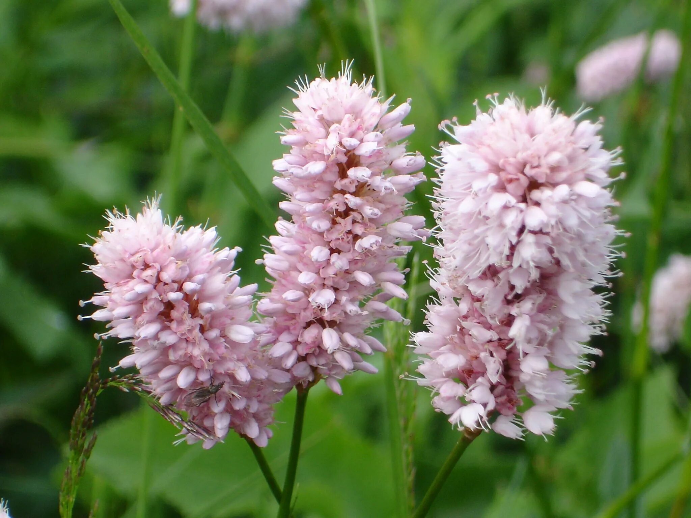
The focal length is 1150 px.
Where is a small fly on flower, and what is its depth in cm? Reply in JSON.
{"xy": [202, 394], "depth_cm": 15.7}
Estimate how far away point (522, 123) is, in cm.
15.3
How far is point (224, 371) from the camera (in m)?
0.157
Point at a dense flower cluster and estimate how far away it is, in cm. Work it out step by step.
Pixel: (517, 265)
Edge pixels: (497, 431), (542, 105)
Size in pixels = sqrt((542 - 497)^2 + (431 - 105)^2) = 329 px
Physical size: about 4.4 cm
Depth = focal length * physical size / size in pixels = 1150 * 4.4 / 329 = 15.4 cm
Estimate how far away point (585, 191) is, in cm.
14.7
